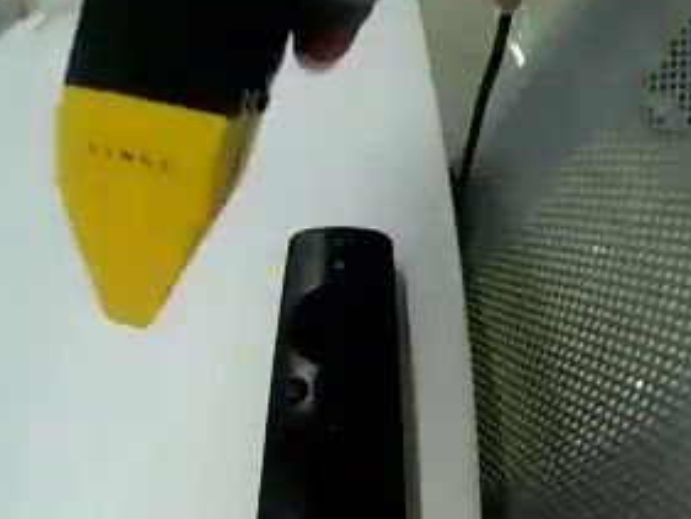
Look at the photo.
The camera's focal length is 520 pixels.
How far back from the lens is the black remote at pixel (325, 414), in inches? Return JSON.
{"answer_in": 5.1}

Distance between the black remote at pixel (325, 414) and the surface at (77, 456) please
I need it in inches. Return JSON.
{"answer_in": 3.1}

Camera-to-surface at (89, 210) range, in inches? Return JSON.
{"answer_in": 2.8}

